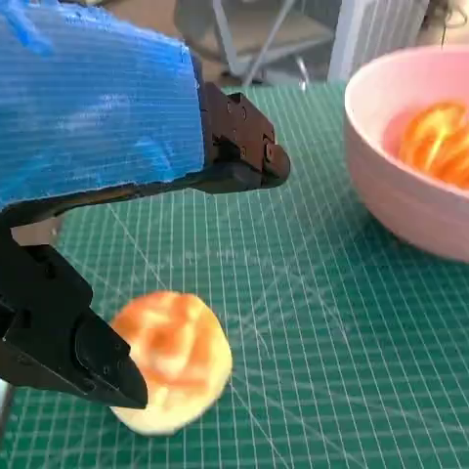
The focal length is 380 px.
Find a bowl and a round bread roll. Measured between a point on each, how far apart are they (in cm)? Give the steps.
Bowl: at (455, 224), depth: about 20.7 cm
Round bread roll: at (176, 337), depth: about 19.9 cm
Offset in the image plane: about 16.3 cm
Depth offset = 20.7 - 19.9 = 0.8 cm
Straight-line distance = sqrt(offset in the image plane^2 + depth offset^2) = sqrt(16.3^2 + 0.8^2) = 16.3 cm
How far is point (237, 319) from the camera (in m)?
0.263
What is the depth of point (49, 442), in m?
0.217
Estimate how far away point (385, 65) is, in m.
0.293
